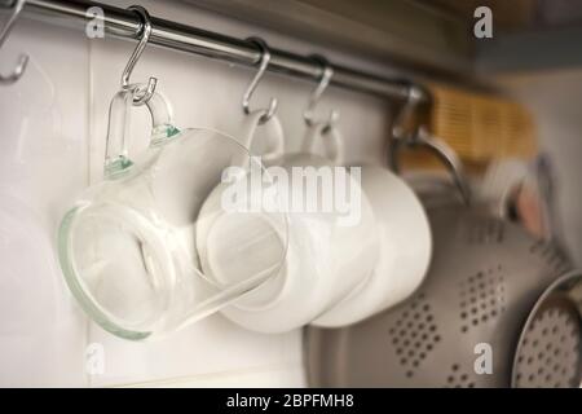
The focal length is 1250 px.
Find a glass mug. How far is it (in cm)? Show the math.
Location: (159, 228)
Opposite edges: (128, 337), (193, 130)
Apparent span = sqrt((193 - 128)^2 + (337 - 130)^2) = 217 px
True span ≈ 9.7 cm
Distance = focal length * true span / apparent span = 1250 * 9.7 / 217 = 55.9 cm
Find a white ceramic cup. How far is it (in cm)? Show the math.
Location: (308, 245)
Opposite edges: (274, 330), (321, 126)
Apparent span = sqrt((321 - 274)^2 + (330 - 126)^2) = 209 px
True span ≈ 10.1 cm
Distance = focal length * true span / apparent span = 1250 * 10.1 / 209 = 60.4 cm
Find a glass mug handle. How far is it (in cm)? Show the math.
Location: (123, 124)
Opposite edges: (104, 174), (157, 93)
Apparent span = sqrt((157 - 104)^2 + (174 - 93)^2) = 97 px
True span ≈ 4.4 cm
Distance = focal length * true span / apparent span = 1250 * 4.4 / 97 = 56.7 cm
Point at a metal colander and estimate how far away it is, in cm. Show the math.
Location: (458, 305)
Opposite edges: (321, 386), (543, 241)
Apparent span = sqrt((543 - 321)^2 + (386 - 241)^2) = 265 px
True span ≈ 14.3 cm
Distance = focal length * true span / apparent span = 1250 * 14.3 / 265 = 67.5 cm
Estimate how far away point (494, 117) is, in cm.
83.9
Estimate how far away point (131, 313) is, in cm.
56.1
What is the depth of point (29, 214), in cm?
57.2
